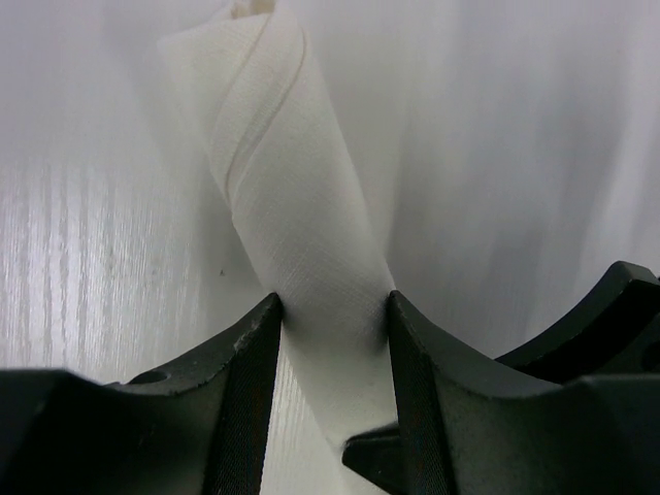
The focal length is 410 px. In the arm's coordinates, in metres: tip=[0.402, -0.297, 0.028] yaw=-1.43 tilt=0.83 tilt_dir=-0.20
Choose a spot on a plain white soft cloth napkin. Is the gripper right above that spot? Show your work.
Plain white soft cloth napkin: at (245, 74)
Spot straight below the gripper: (331, 299)
Error right in the picture ≈ -0.028 m
Error up in the picture ≈ 0.079 m
Picture right, in the arm's axes = (cos(yaw), sin(yaw)) = (cos(-1.43), sin(-1.43)) = (0.140, -0.990)
Picture up, in the arm's axes = (-sin(yaw), cos(yaw)) = (0.990, 0.140)
Move = error right × picture right + error up × picture up = -0.028 × (0.140, -0.990) + 0.079 × (0.990, 0.140) = (0.074, 0.039) m
Goal = tip + move = (0.402, -0.297) + (0.074, 0.039) = (0.476, -0.258) m
Distance to move = √(0.074² + 0.039²) = 0.084 m
Lined up (within 0.02 m)? 0.084 ≥ 0.02, so no
